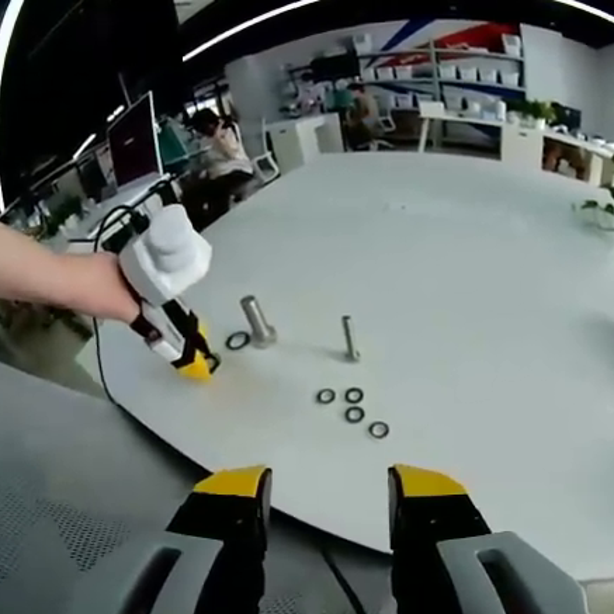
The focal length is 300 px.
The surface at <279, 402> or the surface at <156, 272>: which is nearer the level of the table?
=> surface at <279, 402>
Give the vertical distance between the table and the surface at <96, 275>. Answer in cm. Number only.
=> 18.6
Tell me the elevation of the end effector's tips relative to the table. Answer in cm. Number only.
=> 12.6
